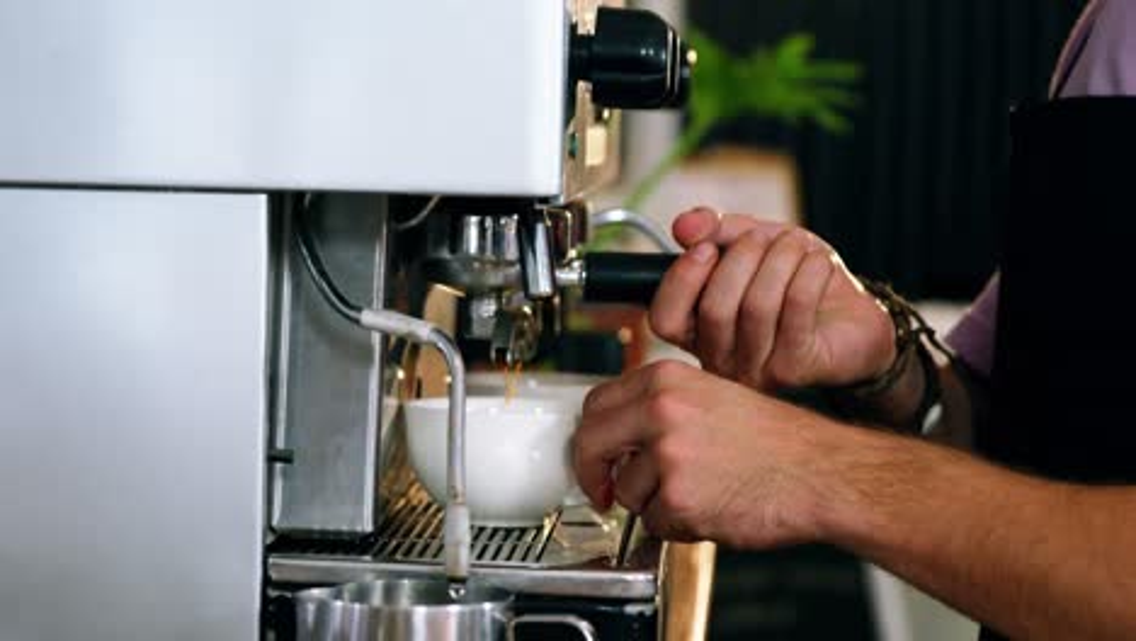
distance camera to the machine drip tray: 5.7 feet
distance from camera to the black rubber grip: 5.8 feet
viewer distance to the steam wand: 5.5 feet
